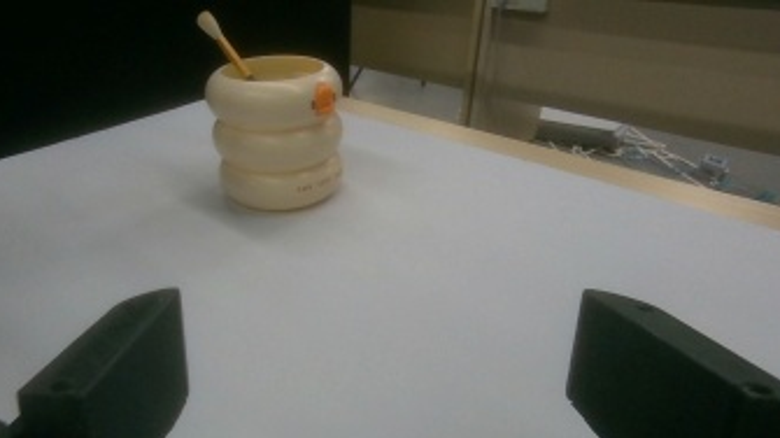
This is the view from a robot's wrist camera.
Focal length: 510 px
- the pot at [278, 131], width
(Unit: centimeters) A rough figure will do. Leave out the unit.
= 10
